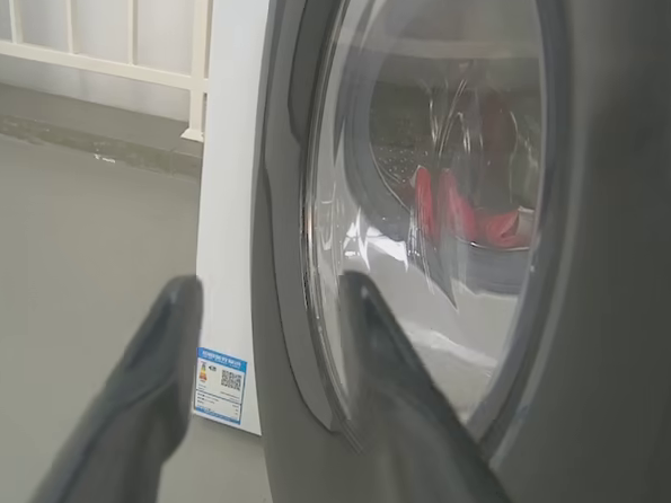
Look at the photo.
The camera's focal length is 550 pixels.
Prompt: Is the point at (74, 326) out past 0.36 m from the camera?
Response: yes

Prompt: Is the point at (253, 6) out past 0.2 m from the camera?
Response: yes

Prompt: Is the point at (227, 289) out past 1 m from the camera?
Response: no

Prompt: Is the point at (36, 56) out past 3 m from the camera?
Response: no

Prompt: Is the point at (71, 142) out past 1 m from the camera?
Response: yes

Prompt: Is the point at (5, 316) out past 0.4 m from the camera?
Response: yes

